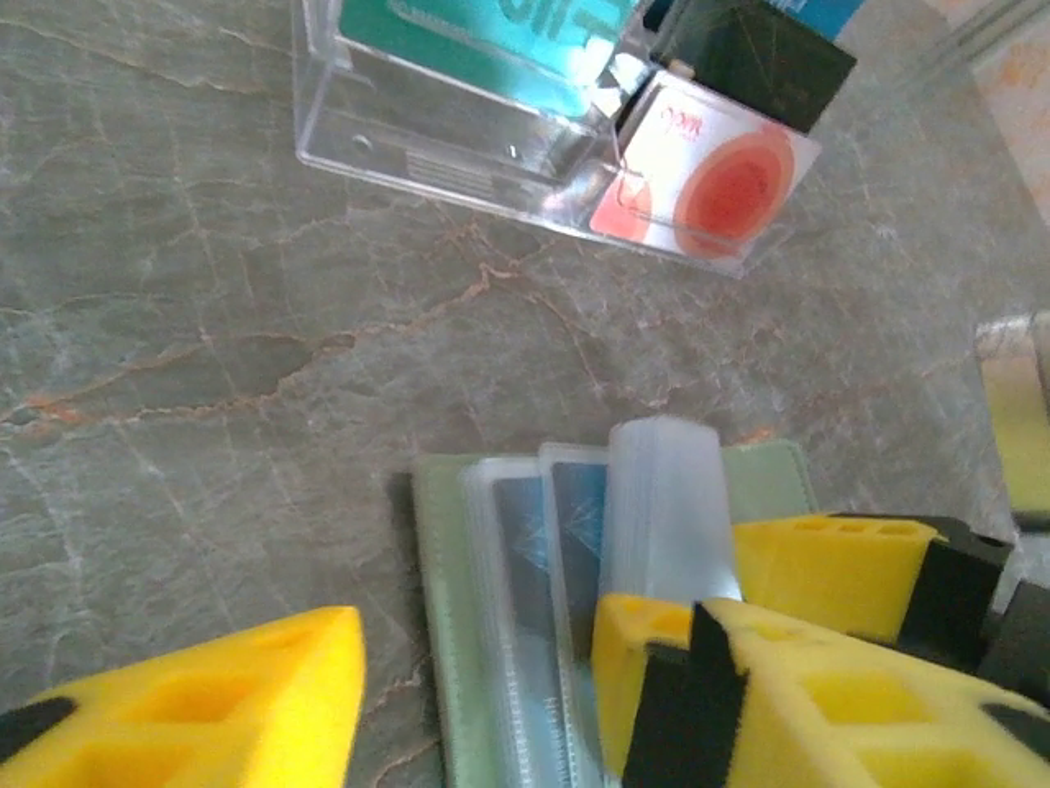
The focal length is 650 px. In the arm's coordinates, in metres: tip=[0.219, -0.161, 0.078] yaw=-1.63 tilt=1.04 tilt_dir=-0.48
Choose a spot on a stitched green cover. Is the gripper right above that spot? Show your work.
Stitched green cover: pixel (766, 476)
Where the gripper would land: (356, 661)
Gap right in the picture ≈ 0.156 m
Gap up in the picture ≈ 0.070 m
Picture right, in the arm's axes = (cos(yaw), sin(yaw)) = (cos(-1.63), sin(-1.63)) = (-0.059, -0.998)
Picture up, in the arm's axes = (-sin(yaw), cos(yaw)) = (0.998, -0.059)
Move = gap right · picture right + gap up · picture up = 0.156 · (-0.059, -0.998) + 0.070 · (0.998, -0.059) = (0.061, -0.160) m
New position = tip + move = (0.219, -0.161) + (0.061, -0.160) = (0.280, -0.321) m
Length of the move = √(0.061² + (-0.160)²) = 0.171 m
Lined up (within 0.02 m)? 0.171 ≥ 0.02, so no
